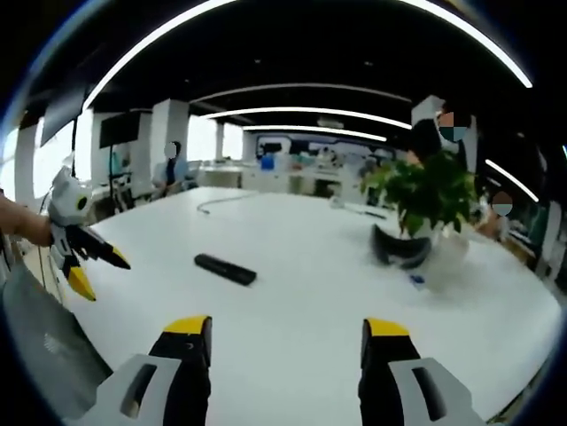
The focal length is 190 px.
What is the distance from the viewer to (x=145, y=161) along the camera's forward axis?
125.29 inches

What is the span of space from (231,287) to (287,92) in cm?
428.2

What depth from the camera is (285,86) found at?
2.89 m

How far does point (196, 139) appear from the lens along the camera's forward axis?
160.96 inches

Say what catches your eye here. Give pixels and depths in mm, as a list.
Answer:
- potted plant (425, 200): 363 mm

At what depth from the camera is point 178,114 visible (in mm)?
3041

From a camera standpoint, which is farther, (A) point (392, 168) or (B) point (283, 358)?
(A) point (392, 168)

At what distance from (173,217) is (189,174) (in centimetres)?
217.3

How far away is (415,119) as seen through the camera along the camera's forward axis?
2391 millimetres

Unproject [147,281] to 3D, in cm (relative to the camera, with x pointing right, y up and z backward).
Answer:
(-27.9, -10.7, -29.6)

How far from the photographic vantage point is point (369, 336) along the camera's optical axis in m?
0.08

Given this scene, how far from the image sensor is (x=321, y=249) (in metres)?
0.49

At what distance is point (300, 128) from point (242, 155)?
188.8cm

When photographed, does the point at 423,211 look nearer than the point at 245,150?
Yes

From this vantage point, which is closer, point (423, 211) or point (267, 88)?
point (423, 211)

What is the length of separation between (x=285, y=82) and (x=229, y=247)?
3597mm

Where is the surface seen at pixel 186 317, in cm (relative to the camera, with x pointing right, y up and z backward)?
(-15.3, -13.7, -24.1)

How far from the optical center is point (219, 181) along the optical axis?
10.631ft
